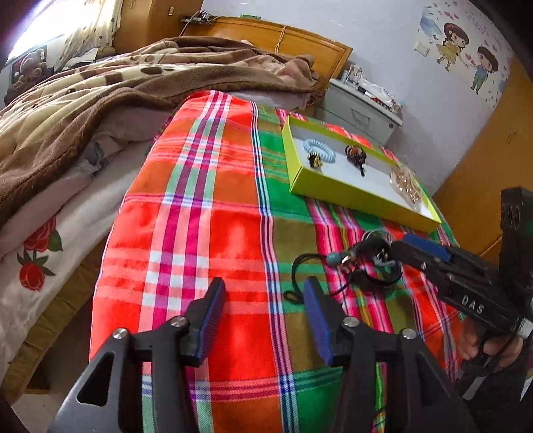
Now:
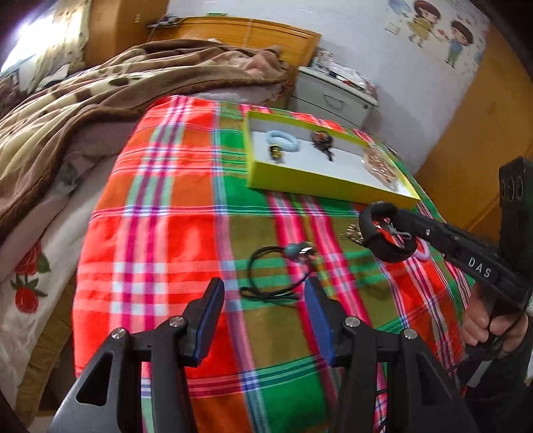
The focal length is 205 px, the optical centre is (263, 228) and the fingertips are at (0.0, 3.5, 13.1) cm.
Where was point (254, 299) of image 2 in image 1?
[296, 303]
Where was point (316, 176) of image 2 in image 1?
[352, 189]
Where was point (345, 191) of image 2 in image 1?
[376, 207]
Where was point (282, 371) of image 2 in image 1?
[316, 376]
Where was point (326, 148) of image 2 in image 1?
[360, 163]
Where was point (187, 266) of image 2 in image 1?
[230, 264]
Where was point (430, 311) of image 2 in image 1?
[443, 330]
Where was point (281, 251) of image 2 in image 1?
[322, 259]
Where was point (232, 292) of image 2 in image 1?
[274, 294]
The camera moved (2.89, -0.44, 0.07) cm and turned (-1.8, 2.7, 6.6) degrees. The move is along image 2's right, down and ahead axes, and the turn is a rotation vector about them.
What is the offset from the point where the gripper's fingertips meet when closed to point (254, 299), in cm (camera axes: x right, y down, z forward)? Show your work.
Match in image 1: (296, 303)
Lens distortion: small
With the camera's turn undone = (296, 303) rotated by (1.8, -2.7, -6.6) degrees = (294, 292)
Disparity in x = 294 - 254 = 40 px
Pixels from centre = 294 - 263 = 31 px
Depth = (focal length · move right - pixels from centre · move ahead) / disparity = (205 · 2.89 - 31 · 0.07) / 40 = (592.45 - 2.17) / 40 = 590.28 / 40 = 14.8 cm
Right of the camera ≈ -0.7 cm
Down from the camera ≈ 5.3 cm
Offset = (right, down, depth) - fingertips = (-0.7, 5.3, 14.8) - (0.0, 3.5, 13.1) = (-0.7, 1.8, 1.7) cm
Would the fingertips close on that exact spot? no
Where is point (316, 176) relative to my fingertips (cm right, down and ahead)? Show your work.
Match in image 1: (352, 189)
Lens distortion: too large to triangulate
Estimated depth ≈ 20.5 cm
Right of the camera ≈ 5.6 cm
Down from the camera ≈ -5.5 cm
Offset = (right, down, depth) - fingertips = (5.6, -5.5, 20.5) - (0.0, 3.5, 13.1) = (5.6, -9.0, 7.4) cm
Would the fingertips close on that exact spot? no
